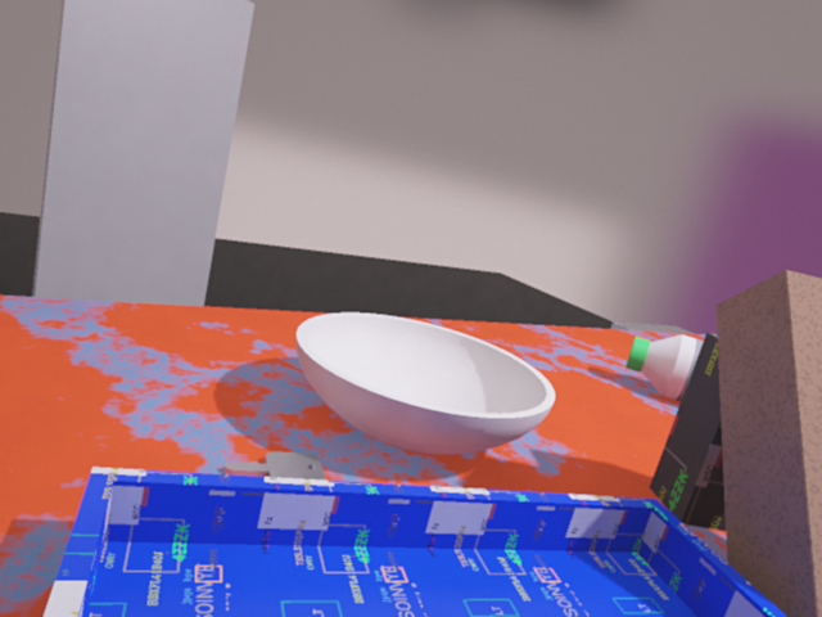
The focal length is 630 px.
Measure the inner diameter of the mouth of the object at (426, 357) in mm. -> 141 millimetres
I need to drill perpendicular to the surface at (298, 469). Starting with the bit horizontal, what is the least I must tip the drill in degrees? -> 90°
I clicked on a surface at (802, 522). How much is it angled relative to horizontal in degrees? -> 89°
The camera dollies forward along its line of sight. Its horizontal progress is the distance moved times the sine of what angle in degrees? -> 76°
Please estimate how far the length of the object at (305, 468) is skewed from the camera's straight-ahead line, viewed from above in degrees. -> 66°
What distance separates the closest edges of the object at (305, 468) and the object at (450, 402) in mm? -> 25 millimetres
